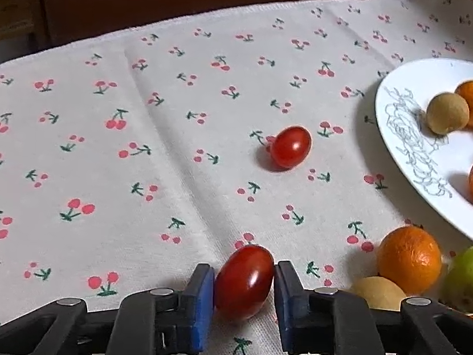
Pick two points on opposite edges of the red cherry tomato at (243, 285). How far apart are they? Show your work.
Real size ≈ 3.0 cm
Edge pixels: (236, 321), (251, 245)
Apparent size = √((251 − 236)² + (321 − 245)²) = 77 px
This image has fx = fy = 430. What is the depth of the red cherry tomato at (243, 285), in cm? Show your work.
Distance = focal length × real size ÷ apparent size = 430 × 3.0 ÷ 77 = 16.8 cm
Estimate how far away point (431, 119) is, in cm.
25.5
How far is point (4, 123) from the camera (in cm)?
23.5
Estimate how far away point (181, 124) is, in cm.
24.8
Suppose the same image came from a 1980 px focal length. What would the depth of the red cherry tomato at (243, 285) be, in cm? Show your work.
Distance = focal length × real size ÷ apparent size = 1980 × 3.0 ÷ 77 = 77.1 cm
